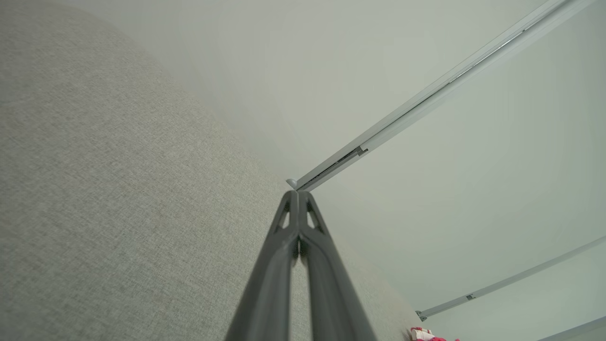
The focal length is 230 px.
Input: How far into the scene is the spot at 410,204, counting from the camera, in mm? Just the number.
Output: 851
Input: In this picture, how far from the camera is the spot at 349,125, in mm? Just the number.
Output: 721
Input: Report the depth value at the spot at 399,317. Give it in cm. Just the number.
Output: 43.1
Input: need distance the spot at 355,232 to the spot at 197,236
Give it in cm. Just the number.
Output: 82.5
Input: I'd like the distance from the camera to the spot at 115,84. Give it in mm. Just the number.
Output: 232
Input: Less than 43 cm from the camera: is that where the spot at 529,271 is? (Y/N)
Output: N.
